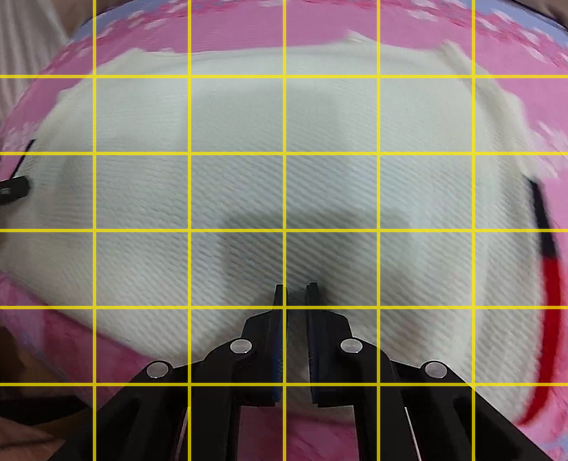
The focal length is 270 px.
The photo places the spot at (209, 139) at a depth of 173 millimeters.
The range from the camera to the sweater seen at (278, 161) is 158 millimeters.
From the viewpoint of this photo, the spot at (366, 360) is 73 millimeters away.
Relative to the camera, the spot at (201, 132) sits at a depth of 177 millimeters.
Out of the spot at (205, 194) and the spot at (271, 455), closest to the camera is the spot at (271, 455).
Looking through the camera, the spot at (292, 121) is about 169 millimeters away.
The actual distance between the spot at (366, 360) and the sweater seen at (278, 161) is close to 120 millimeters.
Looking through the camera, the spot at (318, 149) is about 158 millimeters away.
